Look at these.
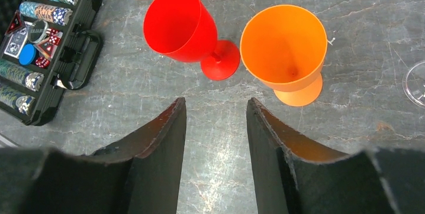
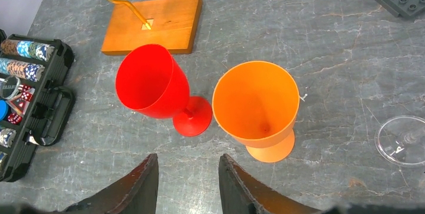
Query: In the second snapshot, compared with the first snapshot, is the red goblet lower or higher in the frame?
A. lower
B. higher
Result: A
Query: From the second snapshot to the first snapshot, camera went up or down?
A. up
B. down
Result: B
